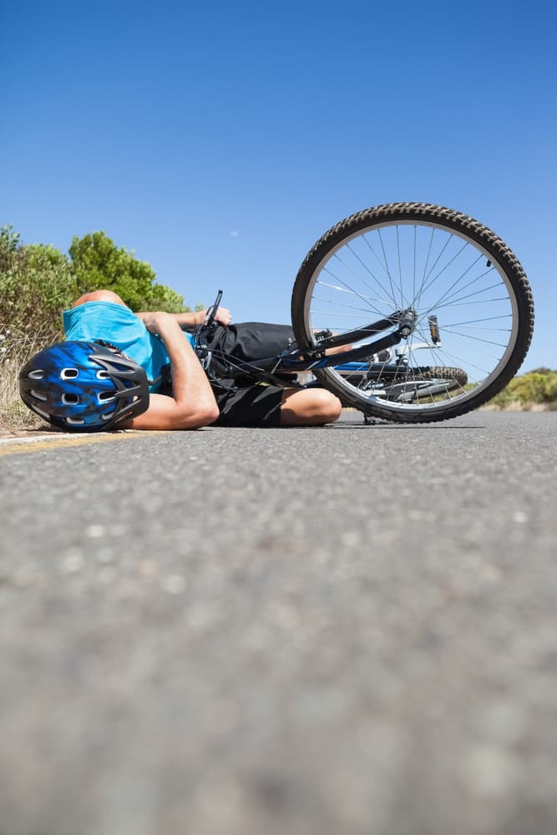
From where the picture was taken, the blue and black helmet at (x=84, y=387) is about 5.3 feet away.
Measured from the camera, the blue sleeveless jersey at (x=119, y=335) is 6.1 feet away.
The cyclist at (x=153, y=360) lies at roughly 6.4 feet from the camera.
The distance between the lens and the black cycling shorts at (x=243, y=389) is 6.8 feet.
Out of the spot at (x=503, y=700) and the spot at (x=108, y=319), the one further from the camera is the spot at (x=108, y=319).
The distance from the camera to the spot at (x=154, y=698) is 2.2 feet.
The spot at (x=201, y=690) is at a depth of 2.2 feet.
